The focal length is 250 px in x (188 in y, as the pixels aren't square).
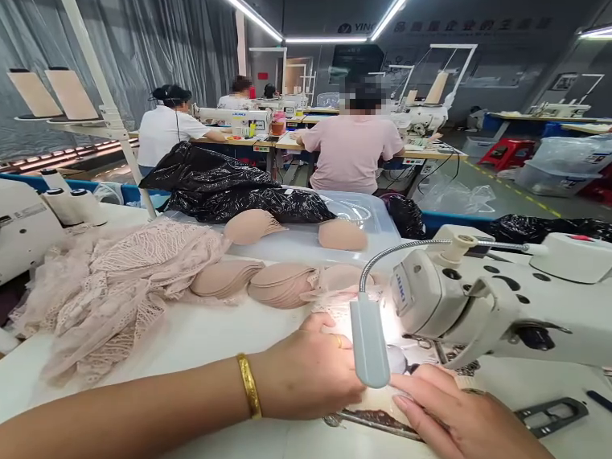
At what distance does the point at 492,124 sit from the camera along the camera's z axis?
3.818 meters

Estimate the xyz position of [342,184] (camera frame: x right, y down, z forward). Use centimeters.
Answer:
(18.1, -31.3, 129.6)

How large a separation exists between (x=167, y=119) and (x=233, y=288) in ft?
4.362

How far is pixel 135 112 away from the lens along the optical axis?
8.515 ft

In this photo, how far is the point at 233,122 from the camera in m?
1.493

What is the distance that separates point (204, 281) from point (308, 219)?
0.282 m

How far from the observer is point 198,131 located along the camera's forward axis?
1255 mm

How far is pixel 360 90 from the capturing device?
15.351 feet

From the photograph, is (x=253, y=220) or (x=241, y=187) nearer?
(x=253, y=220)

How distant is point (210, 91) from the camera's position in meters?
3.670

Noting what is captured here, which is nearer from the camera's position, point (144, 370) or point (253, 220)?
point (144, 370)

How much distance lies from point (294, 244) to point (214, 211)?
20.2 centimetres

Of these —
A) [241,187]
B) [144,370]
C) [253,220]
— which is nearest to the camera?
[144,370]

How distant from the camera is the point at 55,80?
0.343 m

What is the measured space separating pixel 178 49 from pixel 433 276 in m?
4.379

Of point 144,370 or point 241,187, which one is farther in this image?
point 241,187

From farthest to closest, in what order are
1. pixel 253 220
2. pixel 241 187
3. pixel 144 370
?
pixel 241 187
pixel 253 220
pixel 144 370

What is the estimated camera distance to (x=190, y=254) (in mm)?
423

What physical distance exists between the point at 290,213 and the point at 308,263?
0.162 meters

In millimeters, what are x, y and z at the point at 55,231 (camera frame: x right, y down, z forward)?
(-459, 6, 398)

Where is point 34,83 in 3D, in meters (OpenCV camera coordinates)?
(-0.532, -0.379, 0.385)

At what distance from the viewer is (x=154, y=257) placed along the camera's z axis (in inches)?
15.65

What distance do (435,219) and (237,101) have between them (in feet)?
6.996
